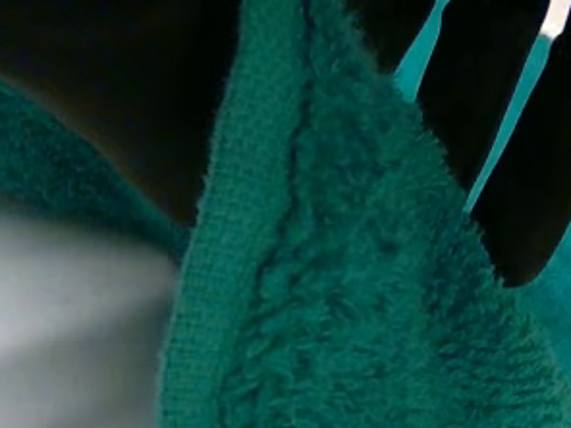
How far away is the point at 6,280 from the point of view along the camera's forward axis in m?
0.152

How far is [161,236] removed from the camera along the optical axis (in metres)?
0.176

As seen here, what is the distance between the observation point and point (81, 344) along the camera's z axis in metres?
0.148

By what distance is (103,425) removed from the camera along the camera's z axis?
5.34 inches

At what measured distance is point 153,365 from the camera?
0.496 feet

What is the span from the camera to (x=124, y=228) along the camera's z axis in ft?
0.574
